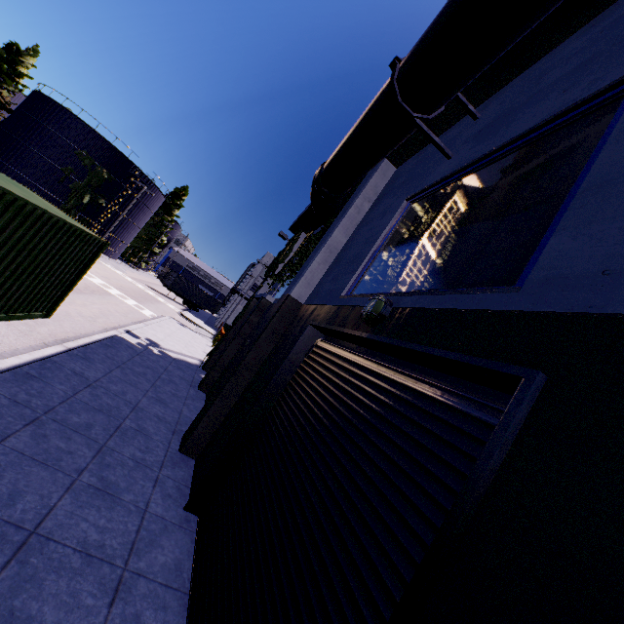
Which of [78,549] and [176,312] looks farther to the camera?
[176,312]

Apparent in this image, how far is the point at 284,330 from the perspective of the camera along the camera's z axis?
8.58m

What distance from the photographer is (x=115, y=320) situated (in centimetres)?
1672

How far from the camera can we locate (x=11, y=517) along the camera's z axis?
3.96m

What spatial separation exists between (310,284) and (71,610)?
718 centimetres

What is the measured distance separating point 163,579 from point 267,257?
1966 inches

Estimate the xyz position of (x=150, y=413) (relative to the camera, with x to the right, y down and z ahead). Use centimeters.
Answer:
(-458, 289, 885)

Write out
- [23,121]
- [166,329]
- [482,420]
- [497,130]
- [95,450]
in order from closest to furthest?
[482,420] < [497,130] < [95,450] < [166,329] < [23,121]

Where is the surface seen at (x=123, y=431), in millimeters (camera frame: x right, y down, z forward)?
(-4370, 2766, 7227)

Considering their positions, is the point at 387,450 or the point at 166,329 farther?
the point at 166,329

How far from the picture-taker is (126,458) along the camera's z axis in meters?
6.41

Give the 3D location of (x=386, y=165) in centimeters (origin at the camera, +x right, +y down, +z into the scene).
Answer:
(222, -436, 927)

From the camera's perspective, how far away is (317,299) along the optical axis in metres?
7.68

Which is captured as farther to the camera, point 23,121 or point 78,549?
point 23,121

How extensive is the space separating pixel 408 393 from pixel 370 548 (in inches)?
55.2

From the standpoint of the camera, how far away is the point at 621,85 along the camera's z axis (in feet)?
10.1

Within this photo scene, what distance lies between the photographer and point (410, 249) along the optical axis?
514 cm

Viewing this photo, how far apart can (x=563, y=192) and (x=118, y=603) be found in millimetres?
6752

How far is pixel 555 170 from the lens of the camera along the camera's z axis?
3273 millimetres

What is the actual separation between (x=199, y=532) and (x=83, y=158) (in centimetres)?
4639

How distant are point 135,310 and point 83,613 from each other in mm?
21700

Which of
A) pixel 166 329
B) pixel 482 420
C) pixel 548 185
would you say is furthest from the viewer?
pixel 166 329

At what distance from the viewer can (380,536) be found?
2500 mm
